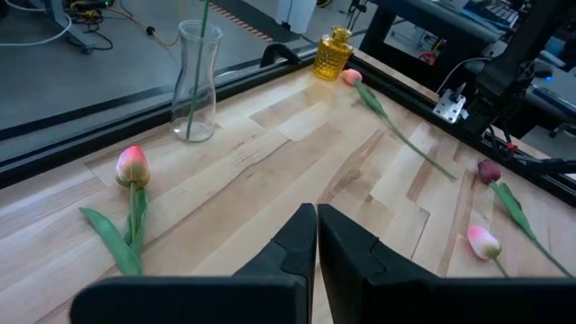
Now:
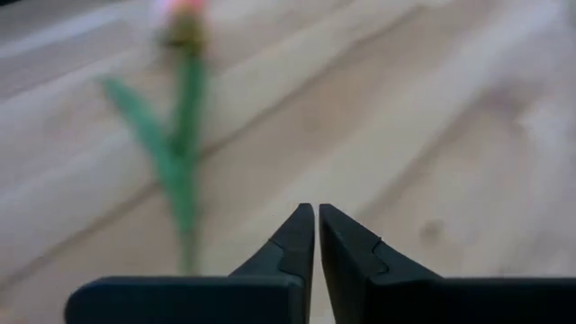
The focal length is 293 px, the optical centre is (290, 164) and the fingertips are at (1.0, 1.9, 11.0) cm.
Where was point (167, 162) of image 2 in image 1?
[123, 250]
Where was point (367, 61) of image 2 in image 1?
[255, 176]
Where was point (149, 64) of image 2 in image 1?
[112, 197]
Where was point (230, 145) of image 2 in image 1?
[165, 237]
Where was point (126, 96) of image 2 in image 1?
[97, 217]
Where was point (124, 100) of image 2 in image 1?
[96, 219]
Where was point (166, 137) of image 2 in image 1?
[122, 236]
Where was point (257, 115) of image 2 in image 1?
[183, 217]
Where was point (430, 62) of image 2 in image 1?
[299, 170]
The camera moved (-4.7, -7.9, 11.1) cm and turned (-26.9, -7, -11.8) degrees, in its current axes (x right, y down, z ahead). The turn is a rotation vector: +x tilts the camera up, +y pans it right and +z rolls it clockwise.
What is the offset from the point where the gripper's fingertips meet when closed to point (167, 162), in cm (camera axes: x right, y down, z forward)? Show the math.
Same point in image 1: (123, 250)
Lens distortion: small
Without the rotation = (123, 250) rotated by (26.9, 7, 11.8) degrees = (168, 79)
Parallax in y = 79 - 162 = -83 px
Pixels from centre = 79 - 164 = -85 px
Depth = (focal length × move down - pixels from centre × move ahead) / parallax = (293 × (-7.9) - (-85) × 11.1) / (-83) = (-2314.7 - (-943.5)) / (-83) = -1371.2 / (-83) = 16.5 cm
Right of the camera = (x - centre x) × depth / focal length = (167 - 290) × 16.5 / 293 = -6.9 cm
Down from the camera = (y - centre y) × depth / focal length = (162 - 164) × 16.5 / 293 = -0.1 cm
Offset = (right, down, depth) - fingertips = (-6.9, -0.1, 16.5) - (1.0, 1.9, 11.0) = (-7.9, -2.0, 5.5) cm
If I closed now, would that point be between the fingertips? no
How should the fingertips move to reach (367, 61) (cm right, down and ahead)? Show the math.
Same point in image 1: (255, 176)
Lens distortion: small
Without the rotation = (255, 176) rotated by (26.9, 7, 11.8) degrees = (303, 27)
Parallax in x = 303 - 367 = -64 px
Pixels from centre = 303 - 290 = 13 px
Depth = (focal length × move right - pixels from centre × move ahead) / parallax = (293 × (-4.7) - 13 × 11.1) / (-64) = (-1377.1 - 144.3) / (-64) = -1521.4 / (-64) = 23.8 cm
Right of the camera = (x - centre x) × depth / focal length = (367 - 290) × 23.8 / 293 = 6.3 cm
Down from the camera = (y - centre y) × depth / focal length = (61 - 164) × 23.8 / 293 = -8.4 cm
Offset = (right, down, depth) - fingertips = (6.3, -8.4, 23.8) - (1.0, 1.9, 11.0) = (5.3, -10.3, 12.8) cm
If I closed now, would that point be between the fingertips? no
